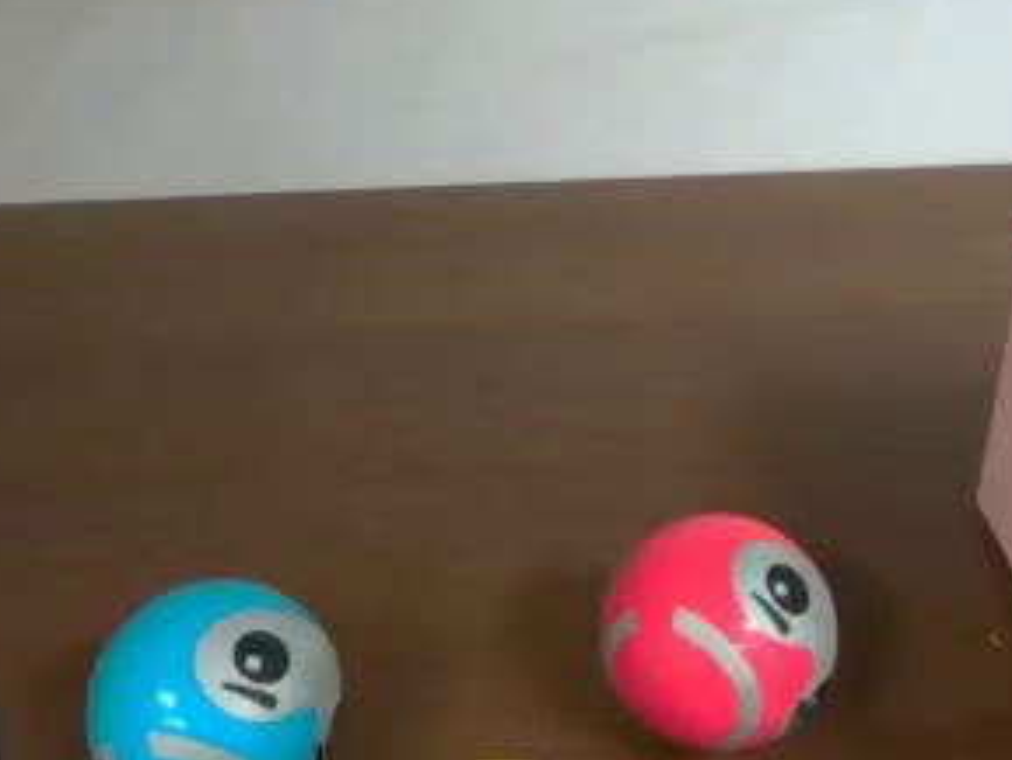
Input: Which appears later when sweeping across the photo from right to left, the red ball located at (726, 635) or the blue ball located at (215, 702)?
Output: The blue ball.
Input: Suppose each object is pasted where the other one was. Is the red ball located at (726, 635) now to the left or right of the blue ball located at (215, 702)?
Output: Left.
